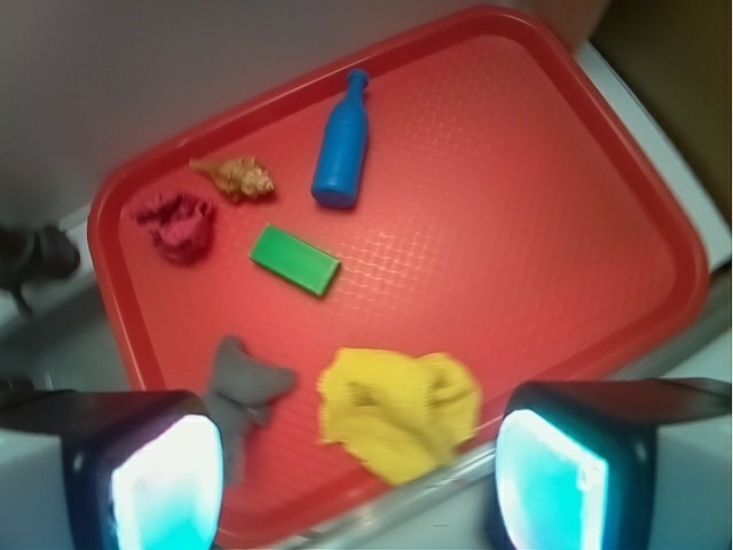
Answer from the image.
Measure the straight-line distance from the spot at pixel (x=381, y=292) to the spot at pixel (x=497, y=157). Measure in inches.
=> about 5.8 in
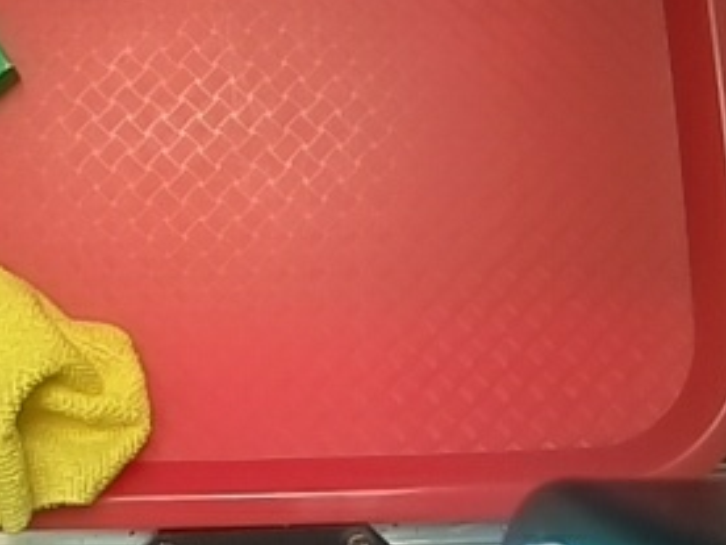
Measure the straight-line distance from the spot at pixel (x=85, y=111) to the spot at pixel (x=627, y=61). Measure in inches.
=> about 8.0 in
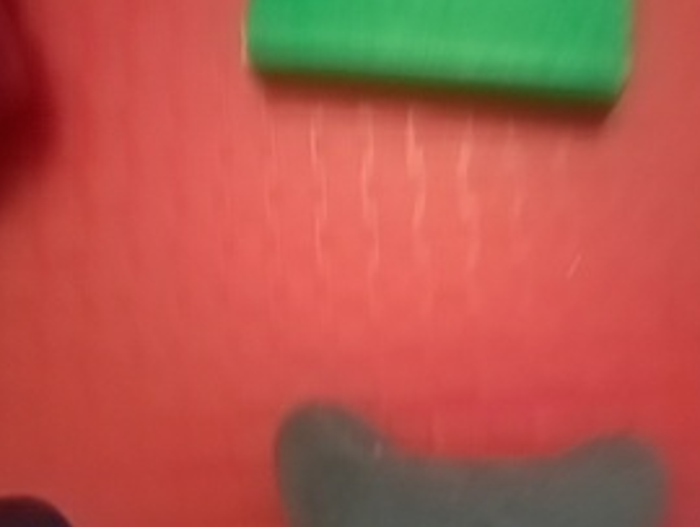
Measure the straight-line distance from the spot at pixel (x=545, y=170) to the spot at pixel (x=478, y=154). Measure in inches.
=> about 0.5 in
